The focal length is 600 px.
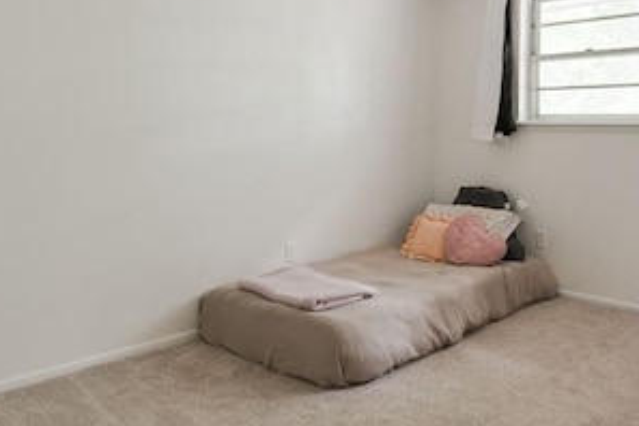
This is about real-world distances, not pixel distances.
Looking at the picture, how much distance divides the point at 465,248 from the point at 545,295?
0.68 m

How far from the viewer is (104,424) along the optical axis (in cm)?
275

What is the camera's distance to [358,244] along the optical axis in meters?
4.49

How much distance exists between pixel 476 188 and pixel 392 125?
81 cm

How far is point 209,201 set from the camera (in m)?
3.66

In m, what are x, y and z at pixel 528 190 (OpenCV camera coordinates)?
(1.56, -0.17, 4.24)

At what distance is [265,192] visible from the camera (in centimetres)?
391

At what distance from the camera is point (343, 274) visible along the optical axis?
3.86 metres

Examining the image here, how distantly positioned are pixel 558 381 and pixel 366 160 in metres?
2.16

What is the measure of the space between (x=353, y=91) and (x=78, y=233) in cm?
202

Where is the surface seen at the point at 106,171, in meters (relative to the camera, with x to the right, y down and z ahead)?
(-1.05, -0.24, 3.27)

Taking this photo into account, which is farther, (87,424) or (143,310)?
(143,310)

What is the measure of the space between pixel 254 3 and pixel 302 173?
1.15m

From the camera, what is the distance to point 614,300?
150 inches

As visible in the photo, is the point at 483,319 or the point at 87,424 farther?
the point at 483,319

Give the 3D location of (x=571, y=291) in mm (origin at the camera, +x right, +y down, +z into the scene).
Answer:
(1786, 550, 4060)

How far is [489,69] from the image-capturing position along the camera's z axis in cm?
425

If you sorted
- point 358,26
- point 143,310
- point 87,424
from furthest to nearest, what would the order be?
point 358,26 > point 143,310 > point 87,424

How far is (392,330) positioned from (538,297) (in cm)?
143

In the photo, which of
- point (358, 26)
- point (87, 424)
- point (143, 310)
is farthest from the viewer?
point (358, 26)

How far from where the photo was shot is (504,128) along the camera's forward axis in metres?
4.24

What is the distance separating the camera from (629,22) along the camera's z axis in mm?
3608

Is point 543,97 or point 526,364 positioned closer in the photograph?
point 526,364
